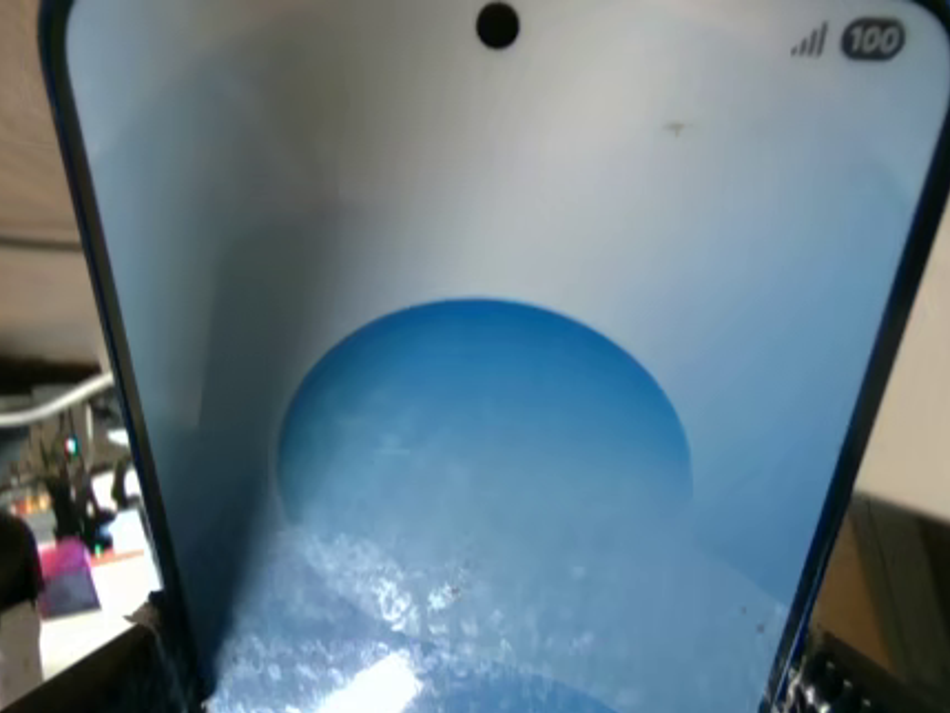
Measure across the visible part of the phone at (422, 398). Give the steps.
True size: about 7.5 cm
Endpoints: (125, 398), (878, 398)
Apparent size = 878 - 125 = 753 px
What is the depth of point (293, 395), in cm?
7.3
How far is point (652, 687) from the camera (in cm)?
8.6
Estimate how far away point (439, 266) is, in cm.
6.5
